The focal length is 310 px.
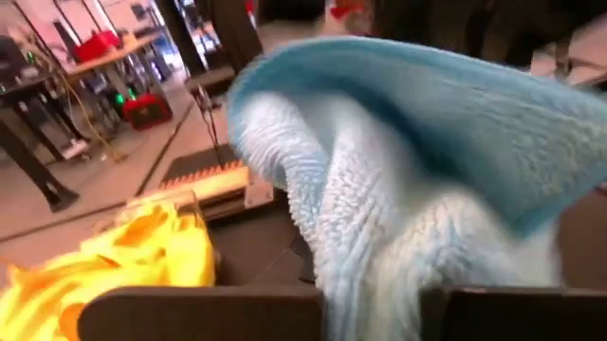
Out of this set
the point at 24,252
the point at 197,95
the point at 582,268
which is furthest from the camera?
the point at 24,252

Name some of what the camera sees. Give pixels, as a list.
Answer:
- blue towel (375, 284)

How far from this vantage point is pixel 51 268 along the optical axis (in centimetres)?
30.7

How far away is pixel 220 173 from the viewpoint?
0.630m

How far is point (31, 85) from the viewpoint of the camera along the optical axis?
3.307 m

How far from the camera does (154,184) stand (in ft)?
8.754

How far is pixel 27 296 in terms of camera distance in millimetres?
291

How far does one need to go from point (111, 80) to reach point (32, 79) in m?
0.875

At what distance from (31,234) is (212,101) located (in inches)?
110.22

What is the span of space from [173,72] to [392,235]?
18.255 ft

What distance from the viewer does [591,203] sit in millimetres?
338

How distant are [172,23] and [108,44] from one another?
391.1cm

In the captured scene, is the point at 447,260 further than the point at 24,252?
No

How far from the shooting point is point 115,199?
2.665 metres

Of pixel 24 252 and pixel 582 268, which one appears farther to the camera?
pixel 24 252

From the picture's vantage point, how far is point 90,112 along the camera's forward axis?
13.161 ft

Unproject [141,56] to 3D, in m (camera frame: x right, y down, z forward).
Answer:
(-2.324, -1.661, 4.316)

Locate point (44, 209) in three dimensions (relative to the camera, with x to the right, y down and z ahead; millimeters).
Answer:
(-2532, 352, 2939)
